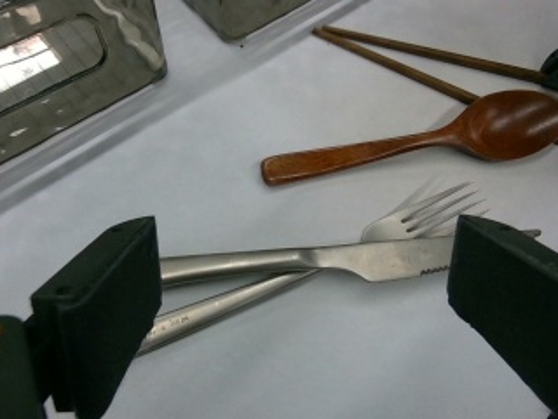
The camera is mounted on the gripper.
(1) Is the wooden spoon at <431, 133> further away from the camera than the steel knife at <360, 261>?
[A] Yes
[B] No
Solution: [A] Yes
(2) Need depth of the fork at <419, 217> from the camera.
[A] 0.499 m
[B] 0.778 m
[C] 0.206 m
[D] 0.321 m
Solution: [C] 0.206 m
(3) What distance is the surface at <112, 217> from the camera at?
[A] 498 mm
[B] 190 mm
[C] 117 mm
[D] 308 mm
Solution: [B] 190 mm
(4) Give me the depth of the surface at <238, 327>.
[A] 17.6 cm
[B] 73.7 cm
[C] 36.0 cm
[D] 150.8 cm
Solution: [A] 17.6 cm
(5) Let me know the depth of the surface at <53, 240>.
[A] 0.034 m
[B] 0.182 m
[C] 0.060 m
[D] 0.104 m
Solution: [B] 0.182 m
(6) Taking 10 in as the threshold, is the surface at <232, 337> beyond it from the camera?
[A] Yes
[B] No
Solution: [B] No
